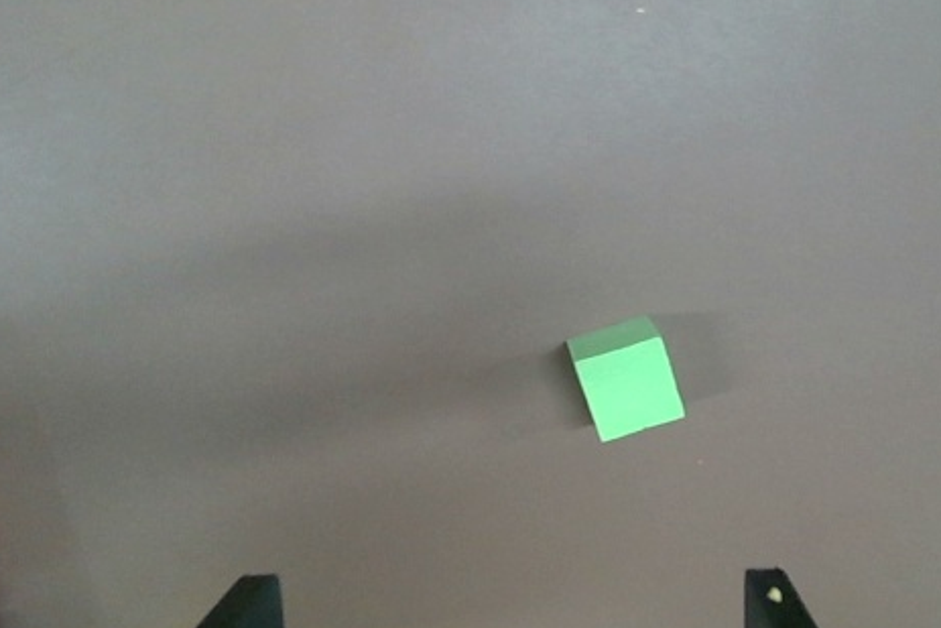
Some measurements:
my fingertips and the green cube, less than 20 centimeters apart? Format: JSON
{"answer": false}
